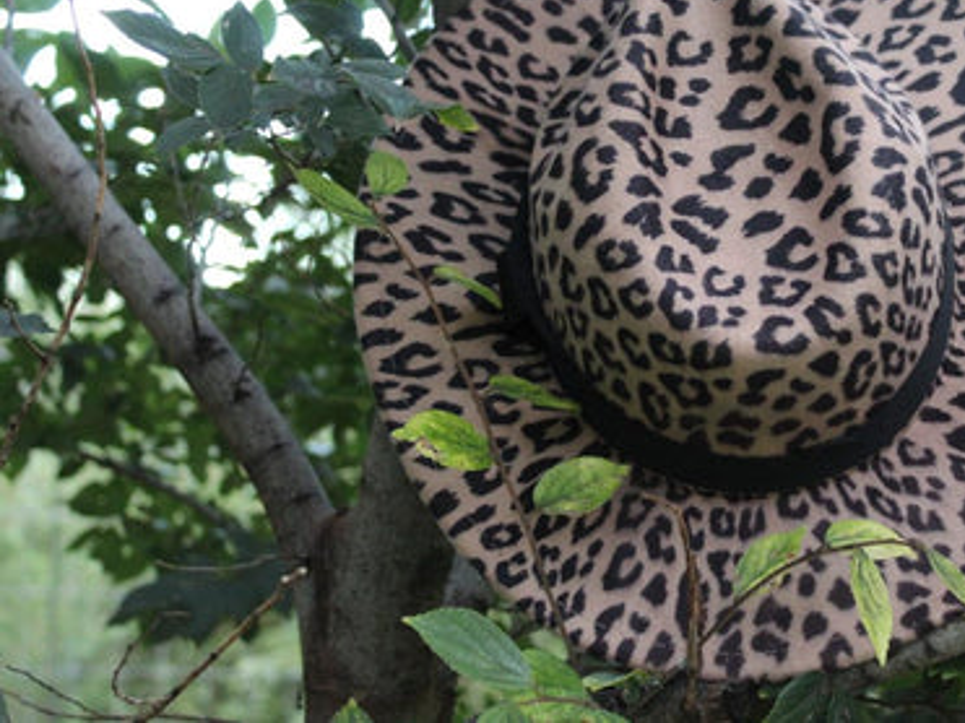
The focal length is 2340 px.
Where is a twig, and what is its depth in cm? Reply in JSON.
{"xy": [487, 425], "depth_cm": 110.2}
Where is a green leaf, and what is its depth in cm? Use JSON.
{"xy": [474, 648], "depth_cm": 95.3}
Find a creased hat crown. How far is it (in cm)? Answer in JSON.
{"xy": [737, 230], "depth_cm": 112.4}
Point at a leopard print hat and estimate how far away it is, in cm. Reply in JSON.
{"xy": [747, 287], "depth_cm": 110.6}
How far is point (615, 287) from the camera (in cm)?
108.7
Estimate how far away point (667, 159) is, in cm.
113.0
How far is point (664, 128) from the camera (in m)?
1.139
